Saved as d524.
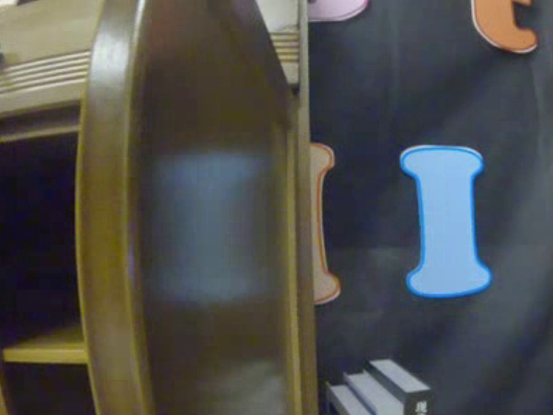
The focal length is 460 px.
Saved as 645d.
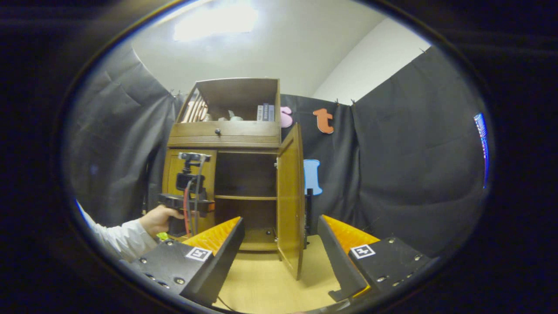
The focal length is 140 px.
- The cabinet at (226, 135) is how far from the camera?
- The photo places the cabinet at (226, 135) at a depth of 55.4 cm.
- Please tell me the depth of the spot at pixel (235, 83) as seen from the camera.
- In camera coordinates, the spot at pixel (235, 83) has a depth of 79.7 cm.
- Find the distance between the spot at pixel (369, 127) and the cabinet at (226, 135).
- The distance of the spot at pixel (369, 127) from the cabinet at (226, 135) is about 113.5 cm.
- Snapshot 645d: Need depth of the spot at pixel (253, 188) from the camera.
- The spot at pixel (253, 188) lies at roughly 82.1 cm from the camera.
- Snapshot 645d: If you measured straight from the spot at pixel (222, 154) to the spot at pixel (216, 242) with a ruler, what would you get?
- Straight-line distance, the spot at pixel (222, 154) to the spot at pixel (216, 242): 53.5 cm.
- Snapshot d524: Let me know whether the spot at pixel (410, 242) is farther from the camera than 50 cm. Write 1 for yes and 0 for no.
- 1
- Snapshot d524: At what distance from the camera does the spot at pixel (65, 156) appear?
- The z-distance from the camera to the spot at pixel (65, 156) is 40.5 cm.
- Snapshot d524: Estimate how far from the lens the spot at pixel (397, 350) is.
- The z-distance from the camera to the spot at pixel (397, 350) is 78.1 cm.
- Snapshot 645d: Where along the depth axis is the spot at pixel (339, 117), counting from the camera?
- The spot at pixel (339, 117) lies at roughly 123.1 cm from the camera.
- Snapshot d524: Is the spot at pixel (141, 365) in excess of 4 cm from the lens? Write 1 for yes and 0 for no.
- 1
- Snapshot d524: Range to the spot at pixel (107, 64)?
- Relative to the camera, the spot at pixel (107, 64) sits at a depth of 10.4 cm.
